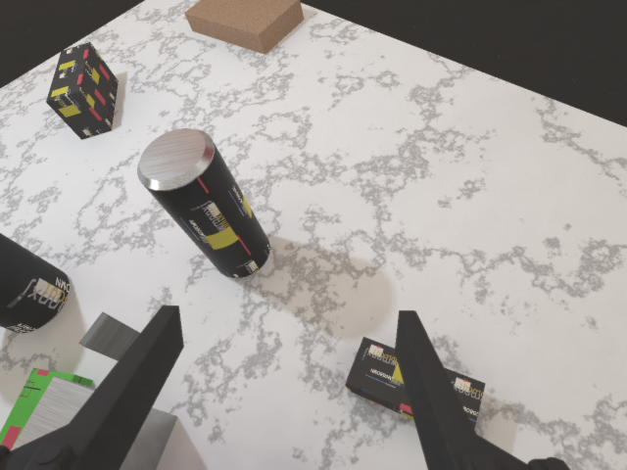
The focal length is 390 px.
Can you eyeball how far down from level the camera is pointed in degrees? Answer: 56
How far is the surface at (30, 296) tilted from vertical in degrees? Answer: 0
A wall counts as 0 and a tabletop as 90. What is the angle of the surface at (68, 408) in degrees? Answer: 90
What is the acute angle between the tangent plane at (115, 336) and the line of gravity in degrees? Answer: 0
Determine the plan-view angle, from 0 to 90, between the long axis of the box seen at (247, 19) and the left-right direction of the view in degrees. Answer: 38
